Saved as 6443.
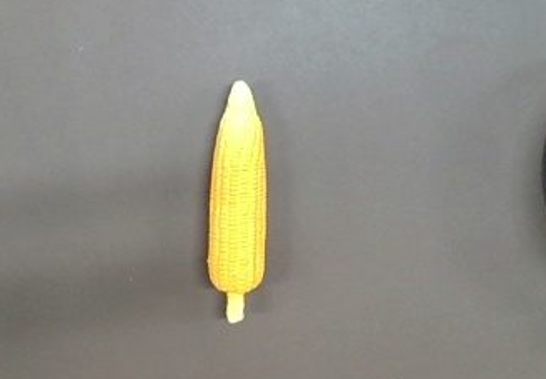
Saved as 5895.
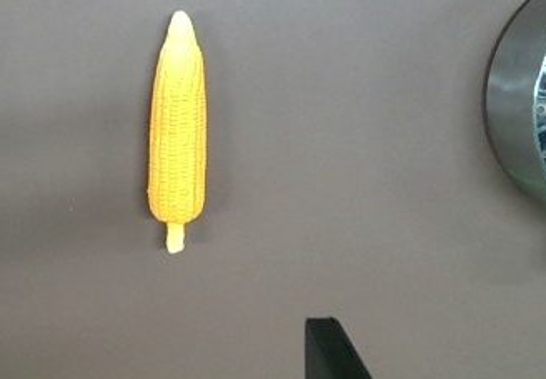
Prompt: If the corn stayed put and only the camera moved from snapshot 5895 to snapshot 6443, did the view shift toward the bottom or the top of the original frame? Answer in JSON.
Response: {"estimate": "the top"}

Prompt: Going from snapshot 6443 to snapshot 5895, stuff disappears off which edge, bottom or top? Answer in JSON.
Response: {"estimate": "top"}

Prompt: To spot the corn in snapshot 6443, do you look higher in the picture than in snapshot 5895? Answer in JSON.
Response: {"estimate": "no"}

